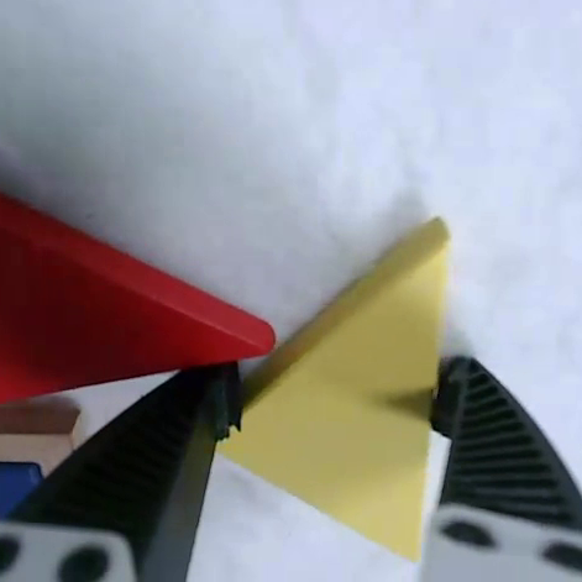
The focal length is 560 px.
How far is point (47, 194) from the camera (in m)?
0.098
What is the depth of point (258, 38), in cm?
8.1
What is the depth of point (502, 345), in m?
0.112
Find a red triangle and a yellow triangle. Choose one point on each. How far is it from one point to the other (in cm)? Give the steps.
Red triangle: pixel (0, 304), depth ≈ 10.0 cm
Yellow triangle: pixel (335, 428), depth ≈ 11.9 cm
Gap in the image plane ≈ 6.7 cm
Depth gap = 11.9 − 10.0 = 1.9 cm
Straight-line distance = √(gap in the image plane² + depth gap²) = √(6.7² + 1.9²) = 7.0 cm
